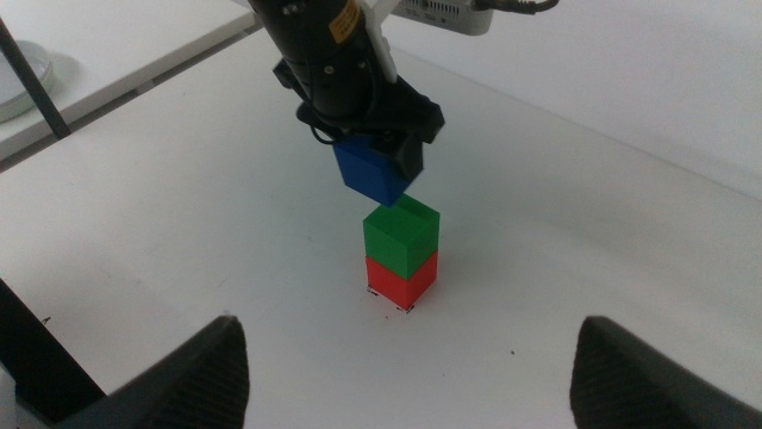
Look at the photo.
From where this photo was taken, how far away is the green cube (inches)?
About 18.3 inches.

does the gripper's pointing line pass within 2 inches of the green cube
No.

